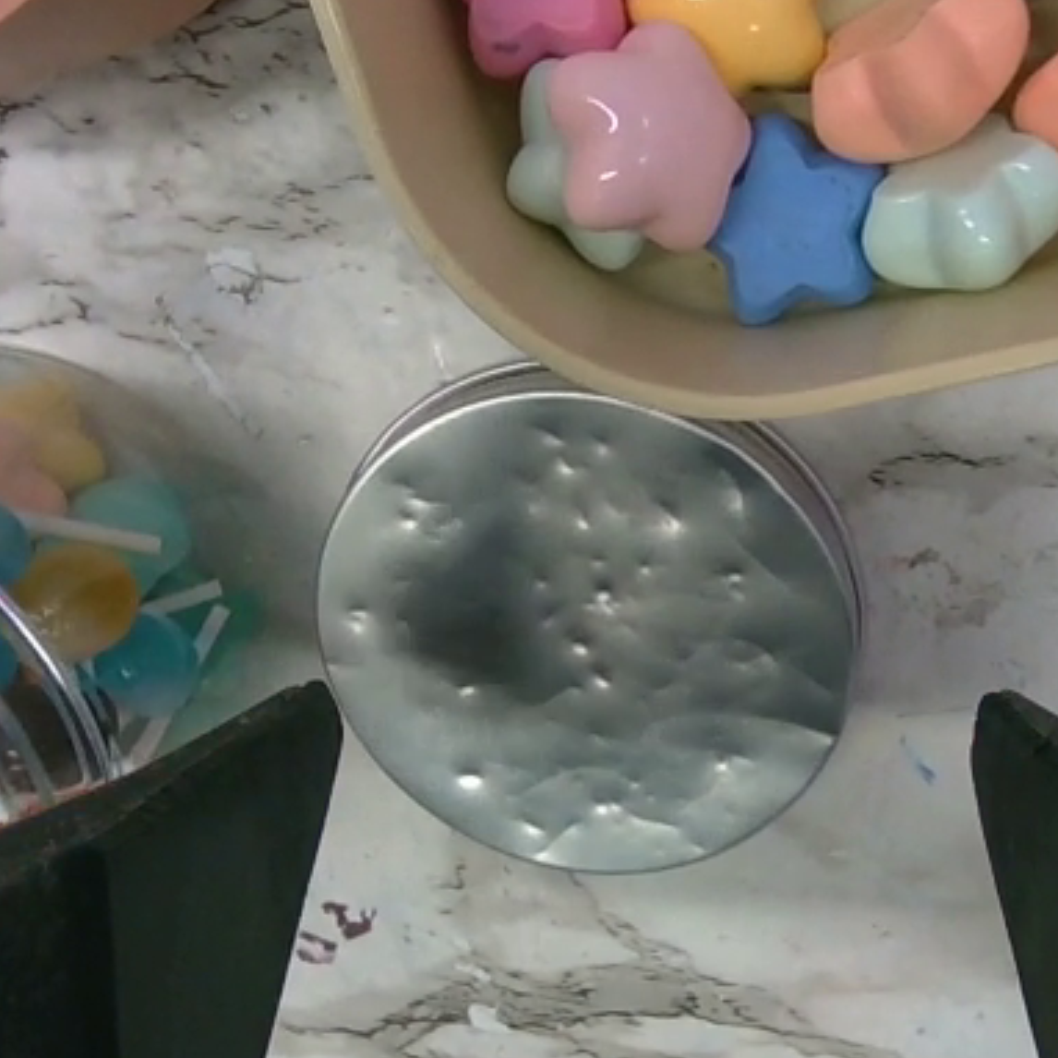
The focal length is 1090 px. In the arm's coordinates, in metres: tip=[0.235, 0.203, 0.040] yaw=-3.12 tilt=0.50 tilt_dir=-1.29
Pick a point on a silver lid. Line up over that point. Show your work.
Silver lid: pixel (594, 607)
Where the gripper would land: (669, 670)
Gap right in the image ≈ -0.011 m
Gap up in the image ≈ 0.010 m
Image right, in the arm's axes = (cos(yaw), sin(yaw)) = (cos(-3.12), sin(-3.12)) = (-1.000, -0.022)
Image up, in the arm's axes = (-sin(yaw), cos(yaw)) = (0.022, -1.000)
Move = gap right × image right + gap up × image up = -0.011 × (-1.000, -0.022) + 0.010 × (0.022, -1.000) = (0.011, -0.010) m
New position = tip + move = (0.235, 0.203) + (0.011, -0.010) = (0.246, 0.193) m
Length of the move = √(0.011² + (-0.010)²) = 0.015 m
Lined up to begin with (within 0.02 m)? 0.015 < 0.02, so yes
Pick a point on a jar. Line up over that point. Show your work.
Jar: pixel (29, 613)
Where the gripper would land: (669, 670)
Gap right in the image ≈ -0.076 m
Gap up in the image ≈ 0.021 m
Image right, in the arm's axes = (cos(yaw), sin(yaw)) = (cos(-3.12), sin(-3.12)) = (-1.000, -0.022)
Image up, in the arm's axes = (-sin(yaw), cos(yaw)) = (0.022, -1.000)
Move = gap right × image right + gap up × image up = -0.076 × (-1.000, -0.022) + 0.021 × (0.022, -1.000) = (0.076, -0.019) m
New position = tip + move = (0.235, 0.203) + (0.076, -0.019) = (0.311, 0.184) m
Length of the move = √(0.076² + (-0.019)²) = 0.078 m
Lined up to begin with (within 0.02 m)? 0.078 ≥ 0.02, so no
